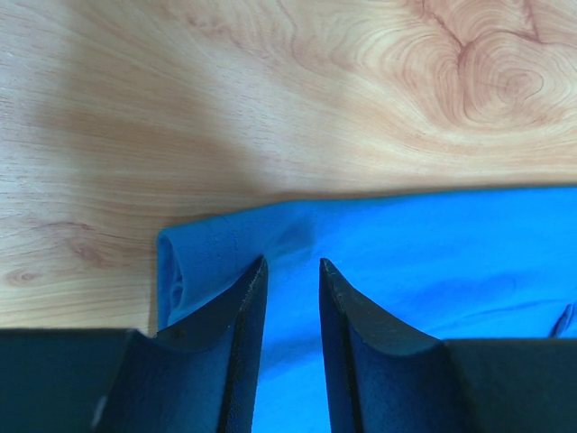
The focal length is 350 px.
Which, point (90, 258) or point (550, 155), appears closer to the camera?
point (90, 258)

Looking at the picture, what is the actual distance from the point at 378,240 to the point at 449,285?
0.085 meters

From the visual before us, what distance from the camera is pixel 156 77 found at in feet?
0.322

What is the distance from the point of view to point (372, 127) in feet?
0.457

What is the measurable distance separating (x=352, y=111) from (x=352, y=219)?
0.156 feet

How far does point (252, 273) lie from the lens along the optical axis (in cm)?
12.4

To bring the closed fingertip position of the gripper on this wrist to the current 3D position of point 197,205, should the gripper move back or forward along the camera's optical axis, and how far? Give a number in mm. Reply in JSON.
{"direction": "back", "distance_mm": 24}

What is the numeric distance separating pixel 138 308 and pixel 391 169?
120mm

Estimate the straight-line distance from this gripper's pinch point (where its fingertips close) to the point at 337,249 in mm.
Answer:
26

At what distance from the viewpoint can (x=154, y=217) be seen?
12.0 cm

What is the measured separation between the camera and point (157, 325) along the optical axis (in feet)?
0.467

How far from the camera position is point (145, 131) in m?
0.104

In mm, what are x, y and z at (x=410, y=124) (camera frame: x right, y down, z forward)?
(49, -39, 147)

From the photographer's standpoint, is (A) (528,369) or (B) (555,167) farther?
(B) (555,167)

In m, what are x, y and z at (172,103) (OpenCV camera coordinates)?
(-0.036, -0.034, 0.103)

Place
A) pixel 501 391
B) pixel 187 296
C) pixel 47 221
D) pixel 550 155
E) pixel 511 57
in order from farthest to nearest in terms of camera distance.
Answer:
pixel 550 155 → pixel 511 57 → pixel 187 296 → pixel 47 221 → pixel 501 391

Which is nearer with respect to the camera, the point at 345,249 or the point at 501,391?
the point at 501,391

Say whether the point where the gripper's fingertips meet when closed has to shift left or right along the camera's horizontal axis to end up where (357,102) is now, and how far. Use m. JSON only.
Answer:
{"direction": "right", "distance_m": 0.024}

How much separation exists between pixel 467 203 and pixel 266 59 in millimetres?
134

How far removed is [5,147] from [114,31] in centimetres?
4.2

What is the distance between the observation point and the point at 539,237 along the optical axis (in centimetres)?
24.2

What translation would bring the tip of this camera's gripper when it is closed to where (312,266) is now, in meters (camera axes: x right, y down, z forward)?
(0.009, 0.002, 0.014)

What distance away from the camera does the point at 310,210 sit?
0.145 metres

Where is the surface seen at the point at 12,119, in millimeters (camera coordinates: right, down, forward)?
(-72, -25, 89)

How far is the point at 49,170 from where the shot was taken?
98 millimetres

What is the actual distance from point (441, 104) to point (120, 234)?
13.6 centimetres

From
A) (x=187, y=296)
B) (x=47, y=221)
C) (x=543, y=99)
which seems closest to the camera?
(x=47, y=221)
